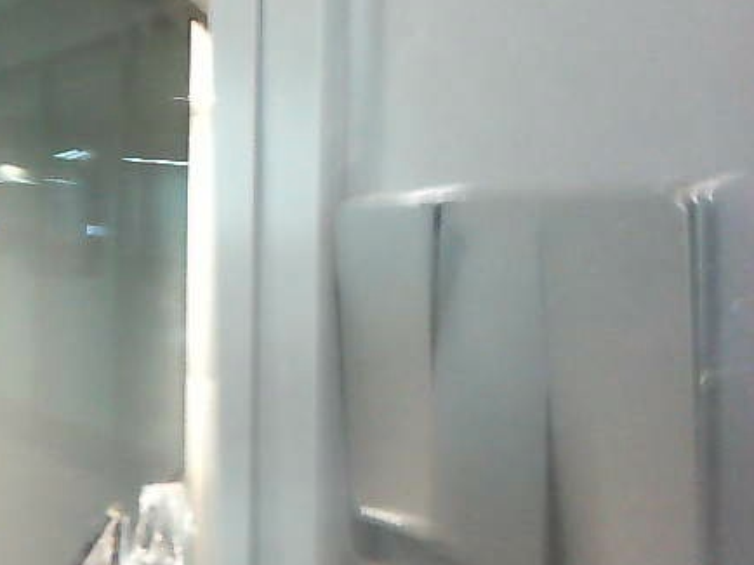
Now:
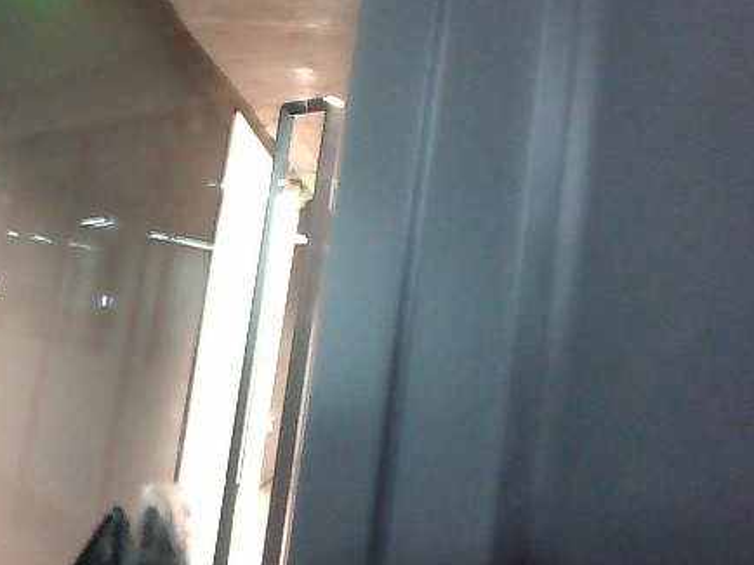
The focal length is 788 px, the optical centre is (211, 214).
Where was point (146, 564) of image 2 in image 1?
on the gripper
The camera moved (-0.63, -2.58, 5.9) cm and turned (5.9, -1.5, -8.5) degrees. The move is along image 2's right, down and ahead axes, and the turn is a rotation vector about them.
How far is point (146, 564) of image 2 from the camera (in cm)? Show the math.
Same point in image 1: it moves with the camera, so can't triangulate
Depth ≈ 8.6 cm
